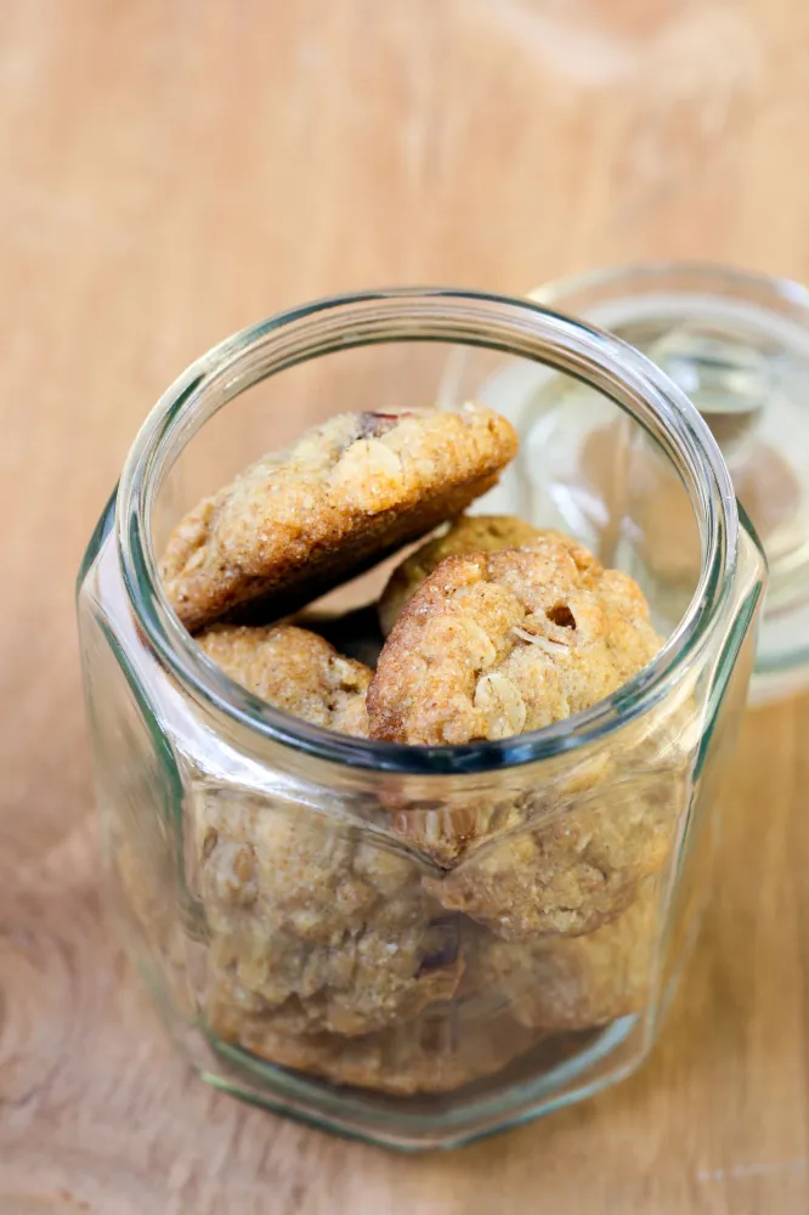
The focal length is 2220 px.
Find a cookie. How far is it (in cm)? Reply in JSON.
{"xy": [331, 509], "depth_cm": 35.0}
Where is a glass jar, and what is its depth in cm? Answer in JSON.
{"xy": [358, 830], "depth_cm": 35.2}
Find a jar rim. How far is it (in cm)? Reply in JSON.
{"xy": [465, 331], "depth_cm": 38.7}
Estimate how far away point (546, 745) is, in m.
0.329
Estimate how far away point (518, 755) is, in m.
0.328
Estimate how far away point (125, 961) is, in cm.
43.6
